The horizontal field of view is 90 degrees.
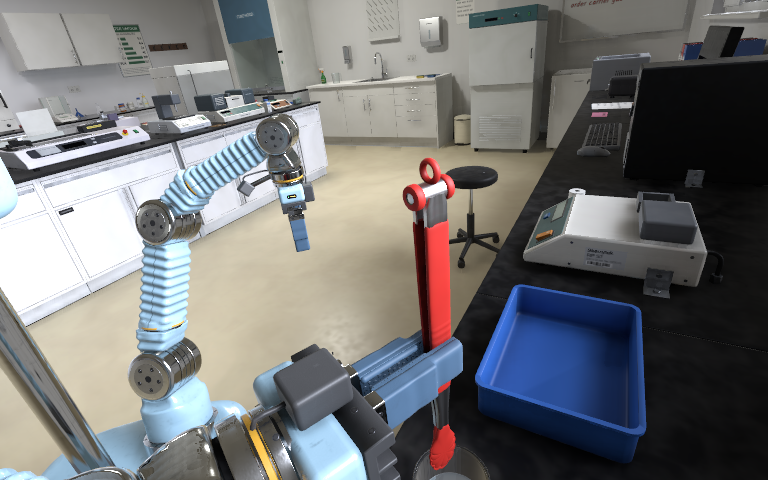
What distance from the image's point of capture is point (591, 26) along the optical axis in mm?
4372

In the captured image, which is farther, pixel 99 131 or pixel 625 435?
pixel 99 131

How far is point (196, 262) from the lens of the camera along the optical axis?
9.632 feet

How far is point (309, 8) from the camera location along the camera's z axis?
19.523 ft

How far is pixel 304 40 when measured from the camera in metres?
5.984

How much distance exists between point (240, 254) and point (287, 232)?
1.460 ft

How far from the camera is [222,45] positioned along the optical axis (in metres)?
7.100

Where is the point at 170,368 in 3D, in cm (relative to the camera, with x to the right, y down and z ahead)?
(-46.5, 28.0, 84.0)

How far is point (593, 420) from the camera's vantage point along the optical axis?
16.95 inches

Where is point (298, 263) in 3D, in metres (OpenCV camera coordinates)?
(-0.610, 0.168, 2.753)

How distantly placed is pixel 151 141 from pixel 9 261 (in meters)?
1.214

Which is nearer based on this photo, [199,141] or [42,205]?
[42,205]

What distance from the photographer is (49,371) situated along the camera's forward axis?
61.6 centimetres

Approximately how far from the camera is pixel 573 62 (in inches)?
181.60

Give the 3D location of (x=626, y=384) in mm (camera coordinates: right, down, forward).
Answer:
(336, 200, 535)

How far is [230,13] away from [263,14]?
0.662 meters

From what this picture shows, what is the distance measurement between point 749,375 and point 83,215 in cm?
319.1

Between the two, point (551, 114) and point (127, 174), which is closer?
point (127, 174)

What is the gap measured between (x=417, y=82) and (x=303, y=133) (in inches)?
70.50

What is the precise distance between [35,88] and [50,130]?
2.790 meters

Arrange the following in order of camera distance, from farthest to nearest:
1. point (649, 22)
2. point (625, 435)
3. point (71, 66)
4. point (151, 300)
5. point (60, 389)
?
1. point (71, 66)
2. point (649, 22)
3. point (151, 300)
4. point (60, 389)
5. point (625, 435)

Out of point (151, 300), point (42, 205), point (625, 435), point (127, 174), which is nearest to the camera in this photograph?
point (625, 435)

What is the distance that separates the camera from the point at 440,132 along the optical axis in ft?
17.316
